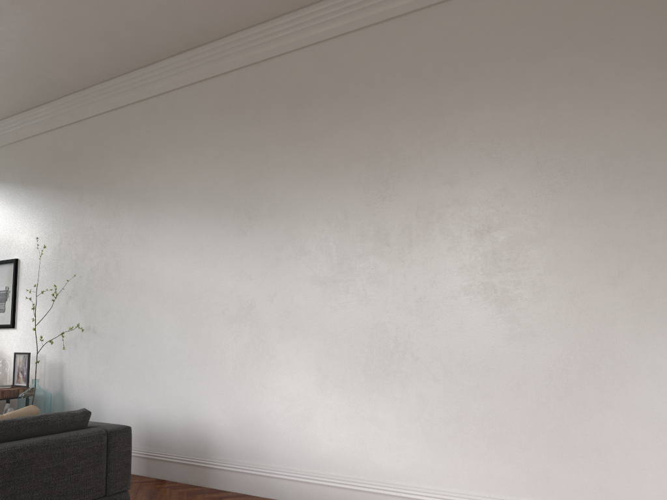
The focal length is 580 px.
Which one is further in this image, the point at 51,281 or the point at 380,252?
the point at 51,281

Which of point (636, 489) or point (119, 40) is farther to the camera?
point (119, 40)

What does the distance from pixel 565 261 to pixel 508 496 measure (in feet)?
4.96

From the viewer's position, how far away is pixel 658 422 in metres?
3.23

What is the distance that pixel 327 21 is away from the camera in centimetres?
468

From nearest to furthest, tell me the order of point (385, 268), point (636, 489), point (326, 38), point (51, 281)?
point (636, 489) → point (385, 268) → point (326, 38) → point (51, 281)

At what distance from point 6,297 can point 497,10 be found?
6145 mm

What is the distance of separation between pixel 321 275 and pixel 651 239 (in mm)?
2272

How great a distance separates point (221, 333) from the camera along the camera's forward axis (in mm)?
5011

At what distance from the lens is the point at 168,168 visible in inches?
219

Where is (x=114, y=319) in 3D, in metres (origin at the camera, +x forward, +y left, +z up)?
(5.78, 2.19, -0.57)

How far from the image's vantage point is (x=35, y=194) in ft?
22.1

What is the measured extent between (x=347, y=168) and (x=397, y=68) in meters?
0.83

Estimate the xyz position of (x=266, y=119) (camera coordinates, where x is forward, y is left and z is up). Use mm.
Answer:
(4965, 580, 1231)

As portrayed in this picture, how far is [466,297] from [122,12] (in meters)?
3.69

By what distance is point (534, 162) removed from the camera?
12.2ft

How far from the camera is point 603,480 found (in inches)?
132

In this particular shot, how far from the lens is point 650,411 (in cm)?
325

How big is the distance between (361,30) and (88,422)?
3649 mm

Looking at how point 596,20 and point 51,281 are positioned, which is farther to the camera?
point 51,281

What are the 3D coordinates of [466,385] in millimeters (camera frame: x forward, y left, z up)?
(3825, -882, -812)

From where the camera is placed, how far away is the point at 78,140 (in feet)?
20.9

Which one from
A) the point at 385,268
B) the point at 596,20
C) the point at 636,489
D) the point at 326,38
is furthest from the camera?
the point at 326,38
